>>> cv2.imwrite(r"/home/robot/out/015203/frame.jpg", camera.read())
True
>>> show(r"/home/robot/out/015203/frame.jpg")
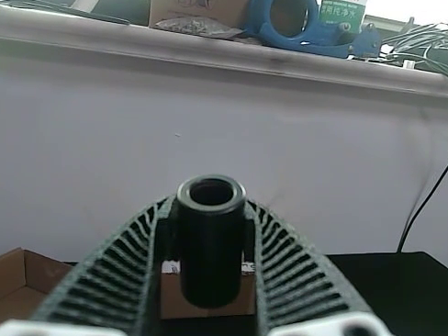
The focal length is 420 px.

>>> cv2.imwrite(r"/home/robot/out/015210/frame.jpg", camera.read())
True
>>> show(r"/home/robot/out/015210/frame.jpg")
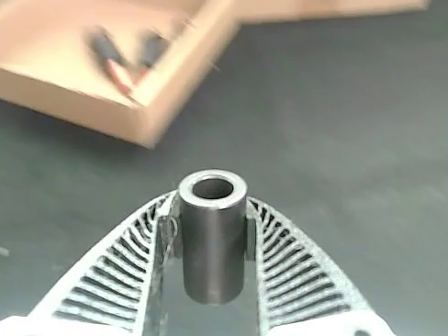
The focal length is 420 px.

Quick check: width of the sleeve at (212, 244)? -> 1.9 centimeters.
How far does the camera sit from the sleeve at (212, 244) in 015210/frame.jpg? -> 12.0 centimeters.
